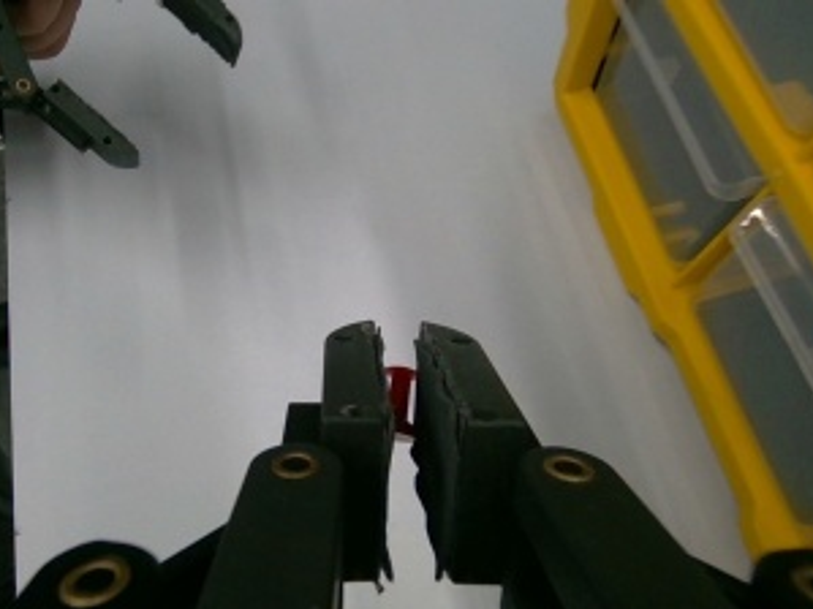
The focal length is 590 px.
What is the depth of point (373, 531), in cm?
7.7
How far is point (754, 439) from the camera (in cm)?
24.6
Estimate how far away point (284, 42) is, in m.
0.391
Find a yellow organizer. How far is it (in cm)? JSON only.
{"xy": [659, 286], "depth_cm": 27.7}
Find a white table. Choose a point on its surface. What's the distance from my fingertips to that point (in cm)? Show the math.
Where the fingertips would meet: pixel (383, 360), depth ≈ 11.2 cm
White table: pixel (305, 205), depth ≈ 34.4 cm
Ahead = object depth − fingertip depth = 34.4 − 11.2 = 23.2 cm
Right of the fingertips ≈ -2.7 cm
Down from the fingertips ≈ -7.6 cm
Distance = √(ahead² + right² + down²) = √(23.2² + (-2.7)² + (-7.6)²) = 24.6 cm
